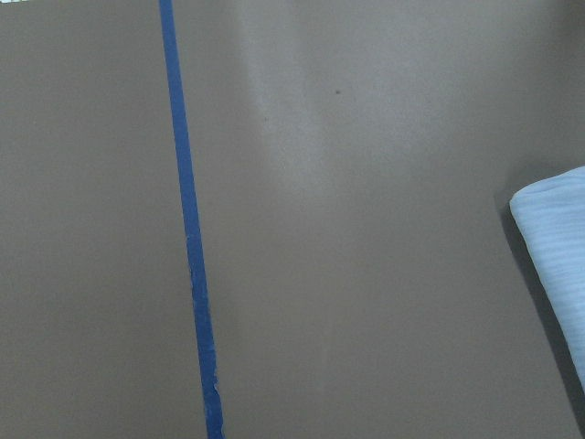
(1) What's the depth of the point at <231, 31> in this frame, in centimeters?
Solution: 33.6 centimeters
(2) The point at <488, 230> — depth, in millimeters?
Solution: 298 millimeters
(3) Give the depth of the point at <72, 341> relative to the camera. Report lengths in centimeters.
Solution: 25.8 centimeters
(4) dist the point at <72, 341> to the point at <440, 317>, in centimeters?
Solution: 23.1 centimeters
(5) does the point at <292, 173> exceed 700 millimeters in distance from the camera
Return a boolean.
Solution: false
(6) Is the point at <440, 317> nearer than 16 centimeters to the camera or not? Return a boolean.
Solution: false
